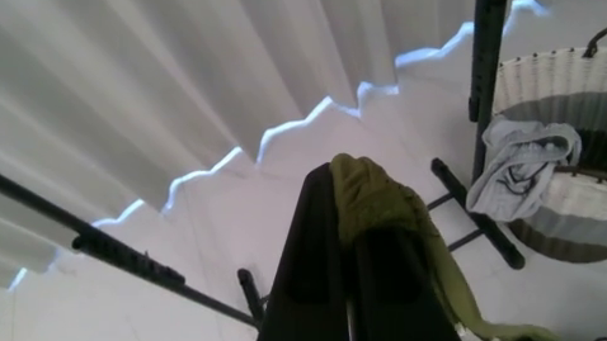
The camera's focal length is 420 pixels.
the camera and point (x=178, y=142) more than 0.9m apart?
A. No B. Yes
B
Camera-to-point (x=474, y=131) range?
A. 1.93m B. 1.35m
B
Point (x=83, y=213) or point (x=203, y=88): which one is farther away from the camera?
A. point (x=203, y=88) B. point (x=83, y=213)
B
